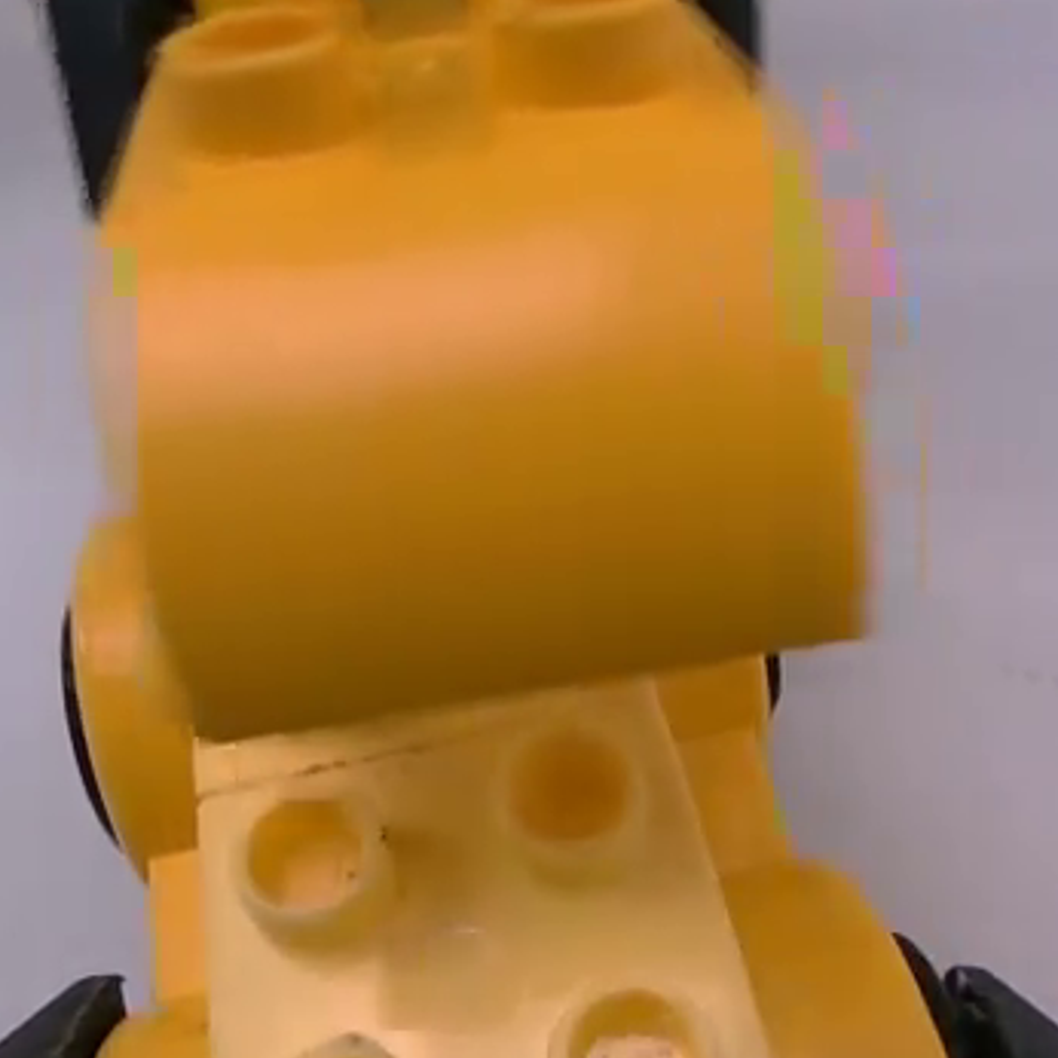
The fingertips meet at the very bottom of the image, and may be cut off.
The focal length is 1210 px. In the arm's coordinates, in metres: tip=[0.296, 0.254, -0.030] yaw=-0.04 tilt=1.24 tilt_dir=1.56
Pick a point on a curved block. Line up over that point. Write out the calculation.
Curved block: pixel (484, 441)
Going straight down, the gripper lands at: (541, 1044)
Error right in the picture ≈ 0.003 m
Error up in the picture ≈ -0.001 m
Picture right, in the arm's axes = (cos(yaw), sin(yaw)) = (cos(-0.04), sin(-0.04)) = (0.999, -0.040)
Picture up, in the arm's axes = (-sin(yaw), cos(yaw)) = (0.040, 0.999)
Move = error right * picture right + error up * picture up = 0.003 * (0.999, -0.040) + (-0.001) * (0.040, 0.999) = (0.003, -0.001) m
New position = tip + move = (0.296, 0.254) + (0.003, -0.001) = (0.299, 0.253) m
Length of the move = sqrt(0.003^2 + (-0.001)^2) = 0.003 m
Lined up to begin with (within 0.02 m)? 0.003 < 0.02, so yes
